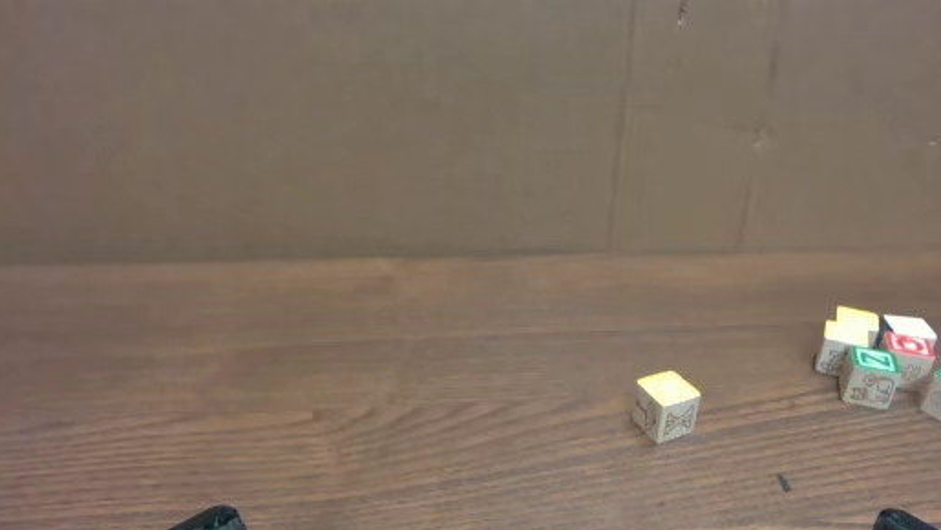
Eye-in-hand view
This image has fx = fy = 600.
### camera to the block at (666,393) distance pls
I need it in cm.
36.2

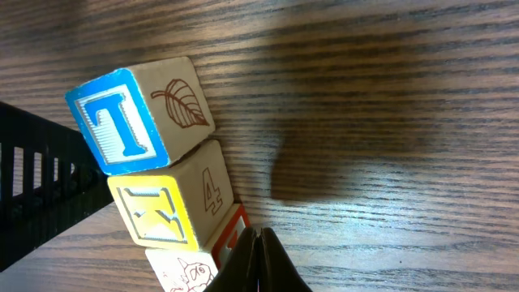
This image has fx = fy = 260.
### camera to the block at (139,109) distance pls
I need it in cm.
7.5

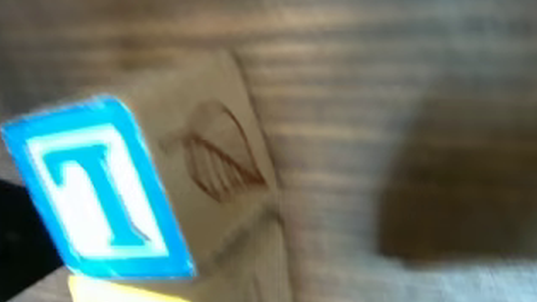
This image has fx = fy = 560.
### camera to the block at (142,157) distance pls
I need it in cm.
8.3

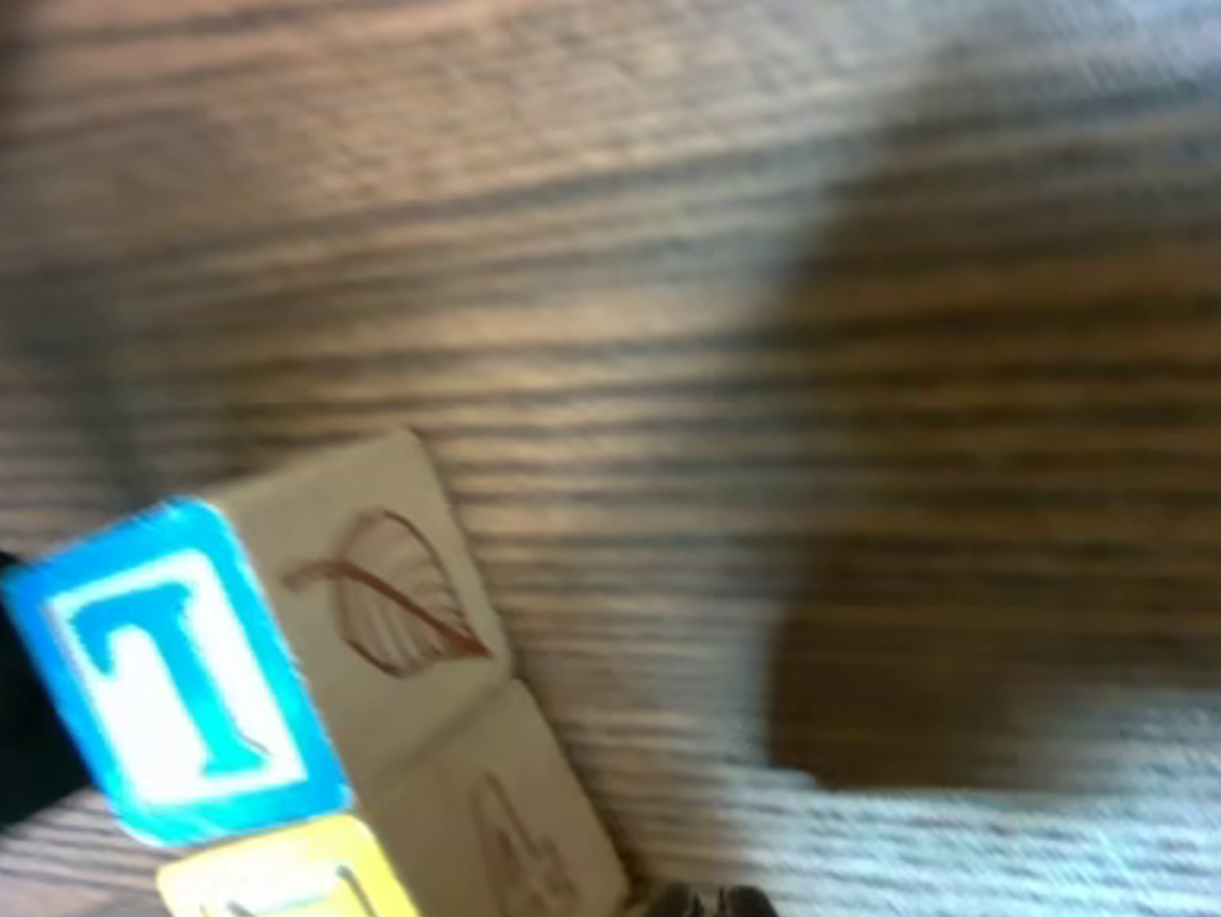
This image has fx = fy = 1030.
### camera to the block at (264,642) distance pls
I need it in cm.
8.9

